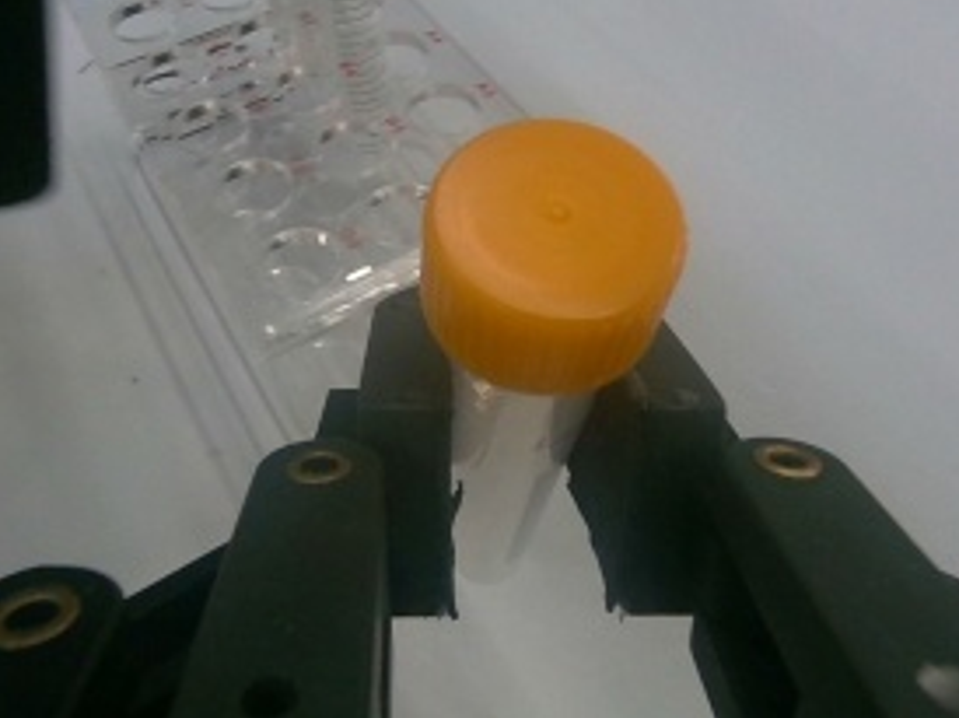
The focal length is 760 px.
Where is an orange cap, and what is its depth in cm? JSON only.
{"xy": [554, 225], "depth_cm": 6.6}
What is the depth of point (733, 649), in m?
0.072
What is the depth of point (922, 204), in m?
0.251
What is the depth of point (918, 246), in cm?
24.2
